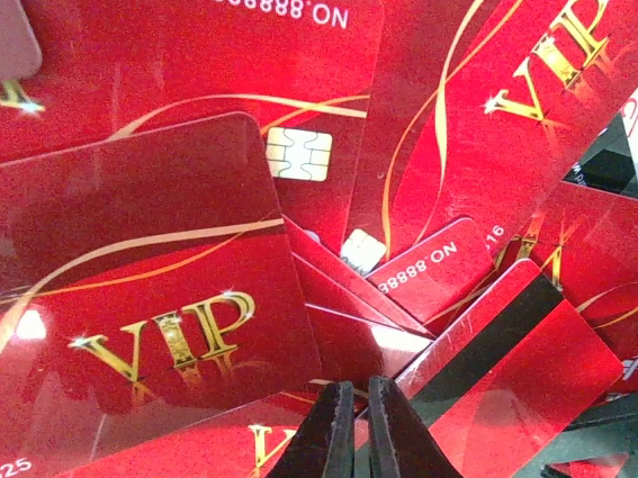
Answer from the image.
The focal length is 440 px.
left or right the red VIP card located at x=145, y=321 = Left
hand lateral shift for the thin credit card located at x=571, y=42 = 4 centimetres right
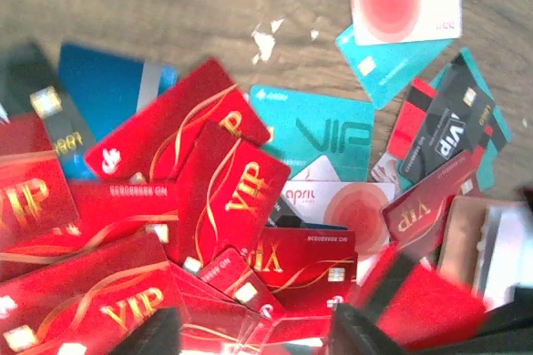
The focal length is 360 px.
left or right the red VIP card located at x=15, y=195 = Left
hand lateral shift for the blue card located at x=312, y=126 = 3 centimetres right
